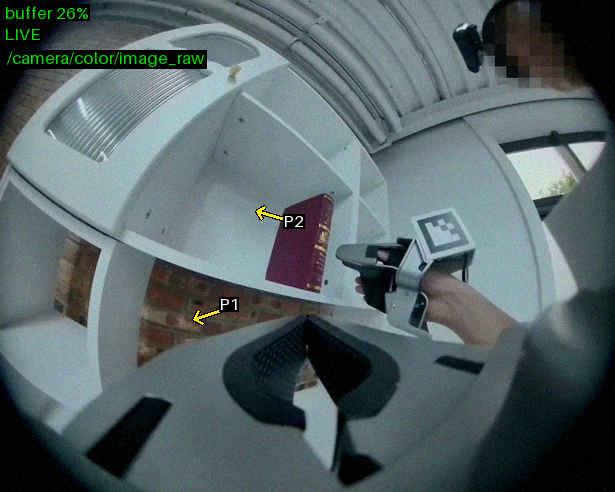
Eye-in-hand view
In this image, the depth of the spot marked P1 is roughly thirty-four centimetres.
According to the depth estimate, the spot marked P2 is forty-six centimetres from the camera.
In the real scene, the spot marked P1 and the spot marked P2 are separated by thirty-nine centimetres, point to point.
